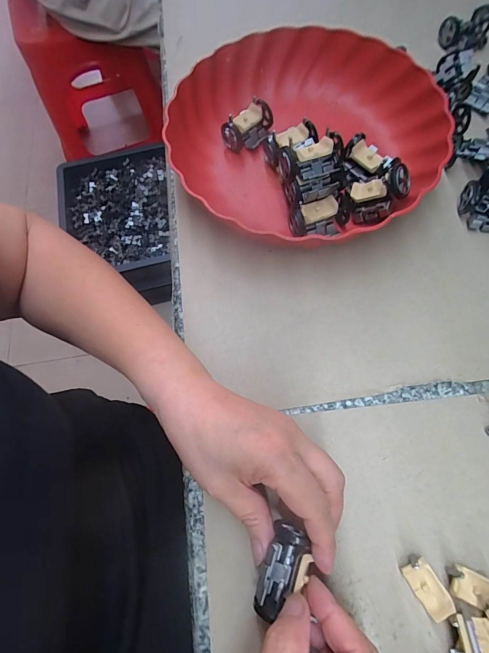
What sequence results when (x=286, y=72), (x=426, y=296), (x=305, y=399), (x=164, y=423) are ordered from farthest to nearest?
1. (x=286, y=72)
2. (x=426, y=296)
3. (x=305, y=399)
4. (x=164, y=423)

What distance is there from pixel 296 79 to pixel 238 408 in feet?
1.203

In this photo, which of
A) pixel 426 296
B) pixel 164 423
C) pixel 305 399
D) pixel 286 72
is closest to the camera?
pixel 164 423

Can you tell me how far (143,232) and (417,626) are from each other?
0.987 m

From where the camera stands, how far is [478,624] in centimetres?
20.2

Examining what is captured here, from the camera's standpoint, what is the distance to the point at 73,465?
235 millimetres

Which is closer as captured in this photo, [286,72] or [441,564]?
[441,564]

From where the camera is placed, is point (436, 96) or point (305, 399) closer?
point (305, 399)

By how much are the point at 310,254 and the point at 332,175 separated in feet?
0.229

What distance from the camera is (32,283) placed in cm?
26.2

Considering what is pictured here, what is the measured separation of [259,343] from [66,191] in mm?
1214

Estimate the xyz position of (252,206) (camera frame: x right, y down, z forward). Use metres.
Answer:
(0.008, -0.117, 0.335)

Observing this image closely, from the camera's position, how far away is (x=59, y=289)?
0.854 ft

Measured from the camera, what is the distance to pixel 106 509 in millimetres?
272

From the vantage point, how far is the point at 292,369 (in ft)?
0.908

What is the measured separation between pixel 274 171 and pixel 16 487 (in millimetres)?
323

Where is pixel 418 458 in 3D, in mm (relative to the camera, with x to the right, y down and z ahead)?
(125, 95, 248)

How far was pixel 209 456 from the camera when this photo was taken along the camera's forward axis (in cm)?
19.9

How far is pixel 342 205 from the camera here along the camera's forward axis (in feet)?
1.018

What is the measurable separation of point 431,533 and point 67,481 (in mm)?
243

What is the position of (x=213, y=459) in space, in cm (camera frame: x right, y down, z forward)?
(-1.8, 7.6, 19.8)

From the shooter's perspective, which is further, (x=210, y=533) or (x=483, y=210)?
(x=483, y=210)

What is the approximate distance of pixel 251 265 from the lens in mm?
307
